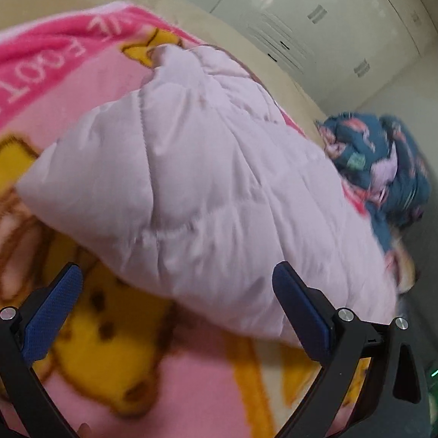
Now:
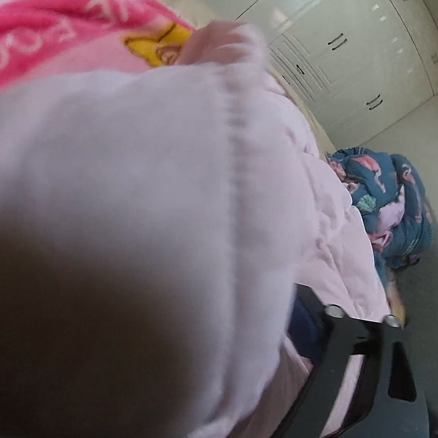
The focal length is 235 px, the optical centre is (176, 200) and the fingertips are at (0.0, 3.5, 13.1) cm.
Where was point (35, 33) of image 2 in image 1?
[57, 52]
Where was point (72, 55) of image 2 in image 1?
[88, 66]
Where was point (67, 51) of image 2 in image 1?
[84, 63]
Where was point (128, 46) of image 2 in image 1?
[125, 53]
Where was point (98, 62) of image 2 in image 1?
[107, 69]
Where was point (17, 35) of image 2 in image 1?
[44, 55]
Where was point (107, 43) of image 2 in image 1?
[110, 53]
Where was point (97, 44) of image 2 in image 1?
[103, 55]
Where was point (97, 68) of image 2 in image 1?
[108, 73]
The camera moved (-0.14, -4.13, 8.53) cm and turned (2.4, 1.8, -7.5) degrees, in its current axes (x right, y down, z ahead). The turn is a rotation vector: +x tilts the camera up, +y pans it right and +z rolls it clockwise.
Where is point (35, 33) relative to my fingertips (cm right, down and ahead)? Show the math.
In image 1: (57, 52)
Lens distortion: too large to triangulate
Estimated depth ≈ 15.4 cm
Right of the camera ≈ -13.7 cm
Down from the camera ≈ -16.4 cm
From the fingertips = (right, down, depth) - fingertips = (-13.7, -16.4, 15.4) - (0.0, 3.5, 13.1) = (-13.7, -19.9, 2.3) cm
Is that point where the fingertips would close? no
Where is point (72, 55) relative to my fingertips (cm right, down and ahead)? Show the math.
In image 1: (88, 66)
Lens distortion: too large to triangulate
Estimated depth ≈ 17.9 cm
Right of the camera ≈ -10.0 cm
Down from the camera ≈ -14.0 cm
From the fingertips = (right, down, depth) - fingertips = (-10.0, -14.0, 17.9) - (0.0, 3.5, 13.1) = (-10.0, -17.5, 4.8) cm
Is that point where the fingertips would close? no
